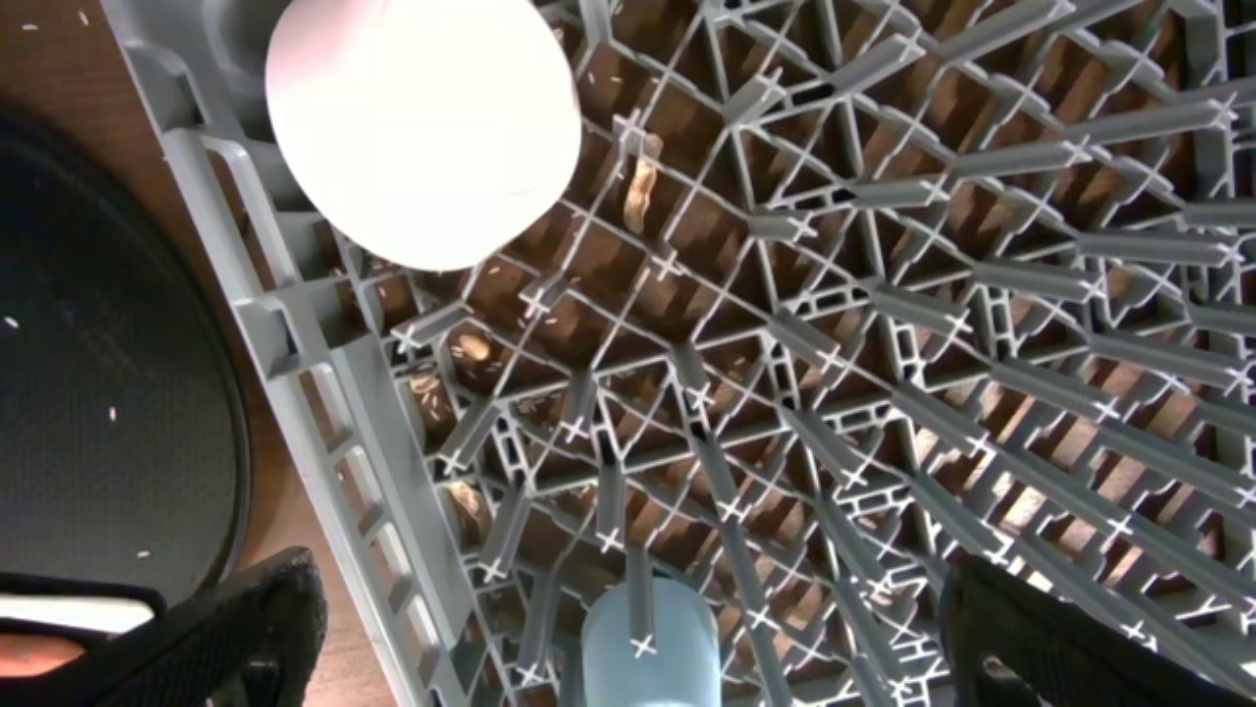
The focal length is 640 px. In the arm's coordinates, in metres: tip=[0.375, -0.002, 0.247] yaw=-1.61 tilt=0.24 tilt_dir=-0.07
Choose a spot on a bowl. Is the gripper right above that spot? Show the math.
Bowl: at (424, 118)
Where the gripper would land: (620, 332)
Gap right in the image ≈ -0.067 m
Gap up in the image ≈ 0.088 m
Image right, in the arm's axes = (cos(yaw), sin(yaw)) = (cos(-1.61), sin(-1.61)) = (-0.039, -0.999)
Image up, in the arm's axes = (-sin(yaw), cos(yaw)) = (0.999, -0.039)
Move = gap right · image right + gap up · image up = -0.067 · (-0.039, -0.999) + 0.088 · (0.999, -0.039) = (0.091, 0.064) m
New position = tip + move = (0.375, -0.002) + (0.091, 0.064) = (0.466, 0.062) m
Distance to move = √(0.091² + 0.064²) = 0.111 m
Lined up (within 0.02 m)? 0.111 ≥ 0.02, so no
